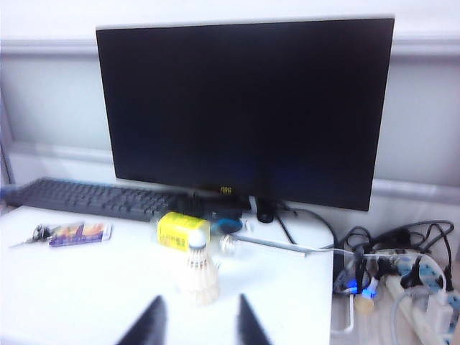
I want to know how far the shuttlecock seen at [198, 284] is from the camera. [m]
The shuttlecock seen at [198, 284] sits about 0.478 m away.
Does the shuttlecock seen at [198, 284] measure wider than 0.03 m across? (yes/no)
Yes.
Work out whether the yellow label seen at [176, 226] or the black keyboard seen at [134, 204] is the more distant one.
It would be the black keyboard.
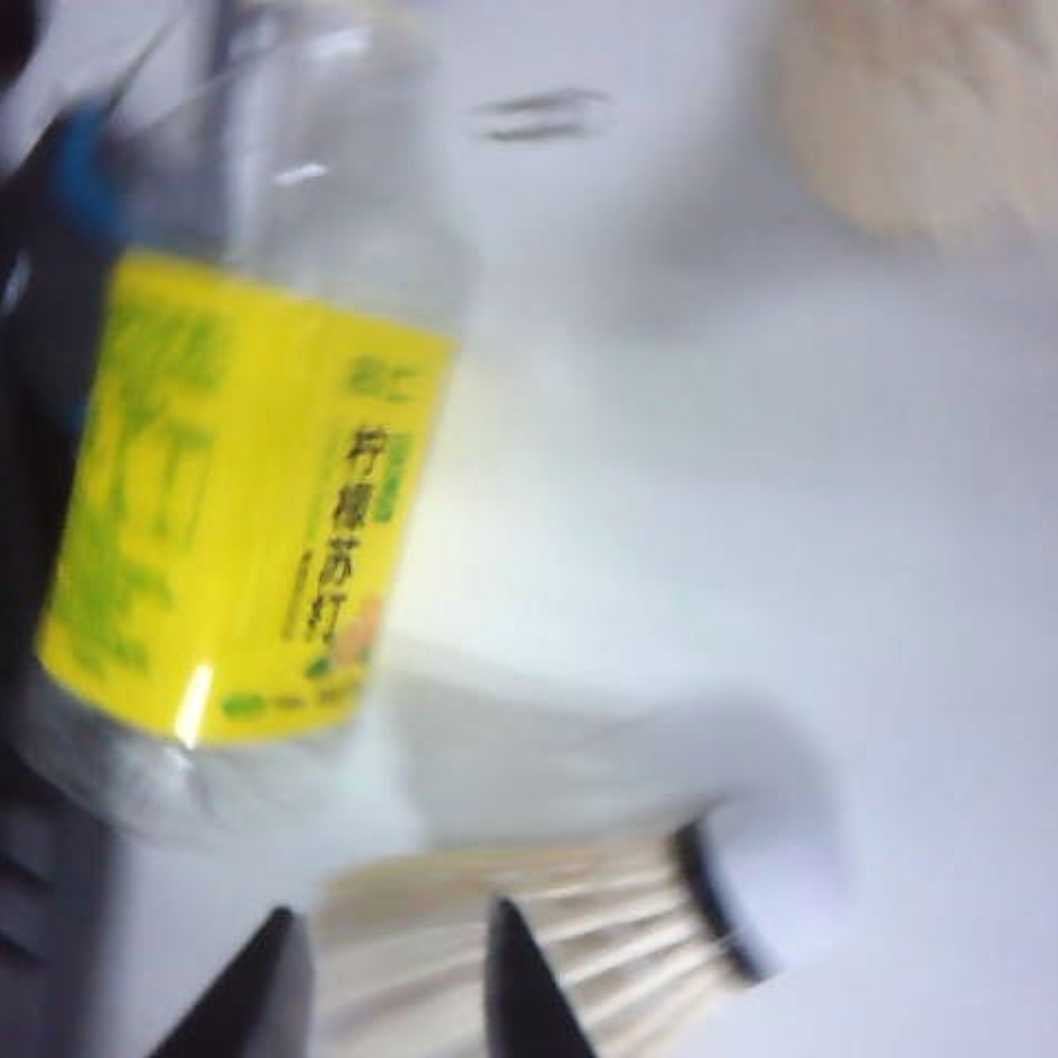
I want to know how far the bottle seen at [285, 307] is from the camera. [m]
The bottle seen at [285, 307] sits about 0.170 m away.
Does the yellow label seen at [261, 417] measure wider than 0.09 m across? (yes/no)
No.
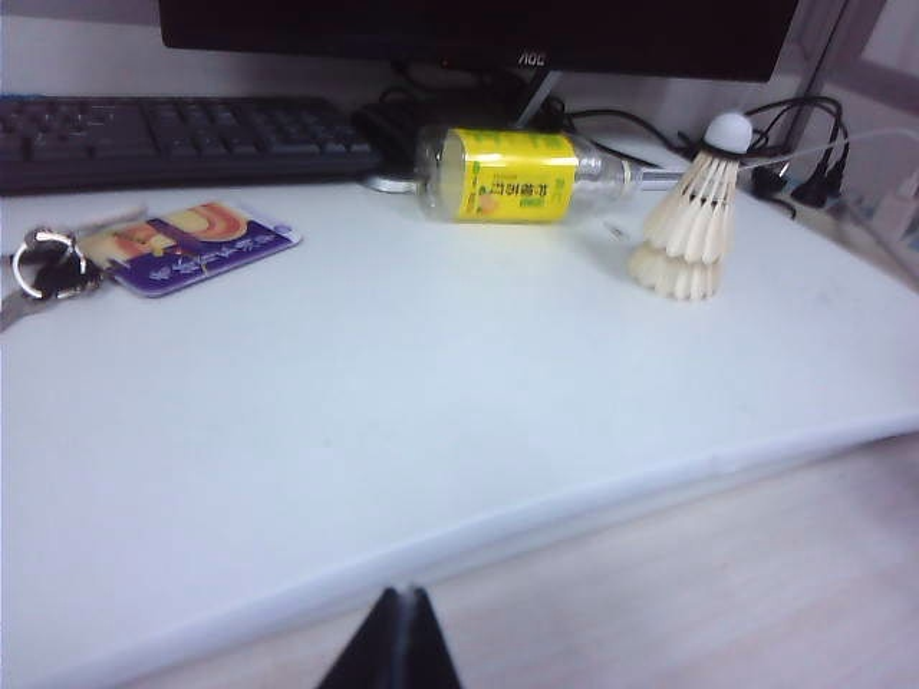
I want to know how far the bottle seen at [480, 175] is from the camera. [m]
The bottle seen at [480, 175] sits about 0.445 m away.
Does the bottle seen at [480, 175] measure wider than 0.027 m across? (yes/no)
Yes.
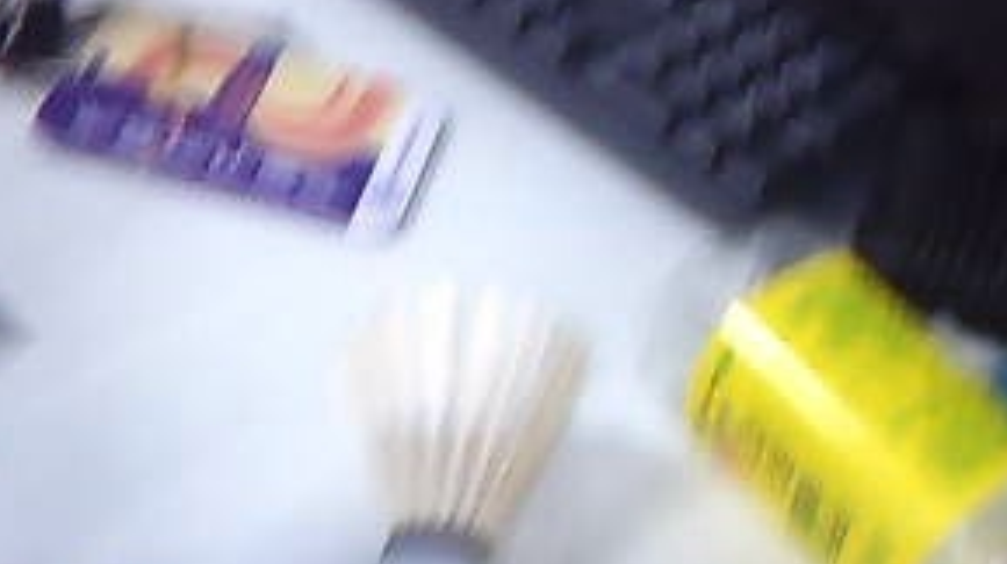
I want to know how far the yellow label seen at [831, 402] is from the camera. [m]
The yellow label seen at [831, 402] sits about 0.395 m away.
